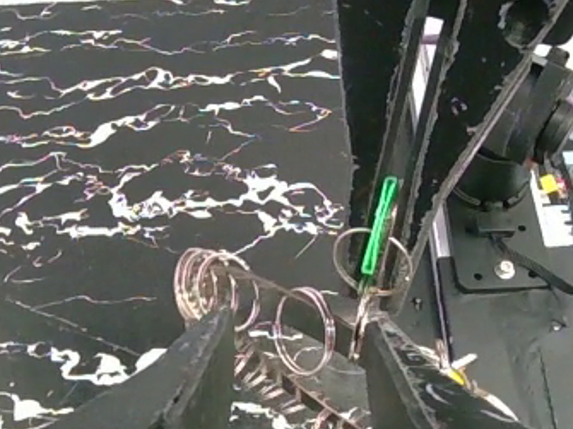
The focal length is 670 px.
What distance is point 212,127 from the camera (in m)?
0.59

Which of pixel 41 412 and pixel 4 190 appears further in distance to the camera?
pixel 4 190

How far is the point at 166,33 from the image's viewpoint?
2.165 ft

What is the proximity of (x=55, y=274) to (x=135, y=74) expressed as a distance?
0.21m

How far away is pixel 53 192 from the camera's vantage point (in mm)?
560

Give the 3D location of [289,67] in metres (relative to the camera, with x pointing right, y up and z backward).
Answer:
(0.004, 0.135, -0.625)

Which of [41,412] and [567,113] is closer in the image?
[567,113]

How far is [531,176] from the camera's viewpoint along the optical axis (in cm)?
52.9

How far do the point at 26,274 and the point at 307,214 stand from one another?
0.22 metres

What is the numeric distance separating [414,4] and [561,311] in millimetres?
406

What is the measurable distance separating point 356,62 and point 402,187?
0.092 ft

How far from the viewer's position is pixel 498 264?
1.594 feet

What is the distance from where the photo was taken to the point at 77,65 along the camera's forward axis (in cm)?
64.1

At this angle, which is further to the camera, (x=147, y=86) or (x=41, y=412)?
(x=147, y=86)

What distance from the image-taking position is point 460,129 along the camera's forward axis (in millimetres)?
130

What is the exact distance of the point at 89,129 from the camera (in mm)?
596

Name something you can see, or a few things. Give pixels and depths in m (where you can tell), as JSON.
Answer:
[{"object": "rings", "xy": [214, 291]}, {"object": "green key", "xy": [375, 248], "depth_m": 0.140}]

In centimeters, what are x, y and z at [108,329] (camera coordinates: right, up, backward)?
(-12.9, -8.4, -48.8)
